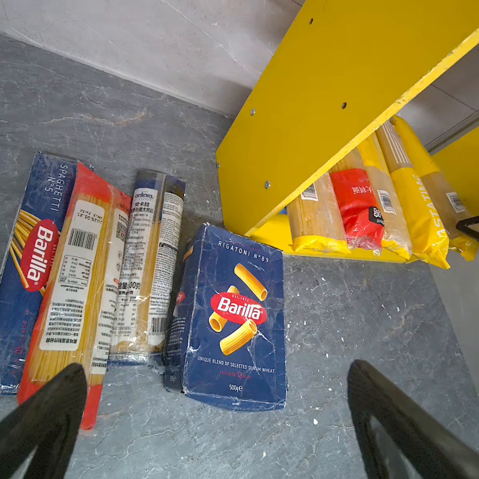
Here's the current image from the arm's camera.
Is the red bag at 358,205 less than 0.16 metres from the gripper's fingertips?
no

What is the current distance between the fingertips and the spaghetti box at 224,351 (metres)?
0.247 metres

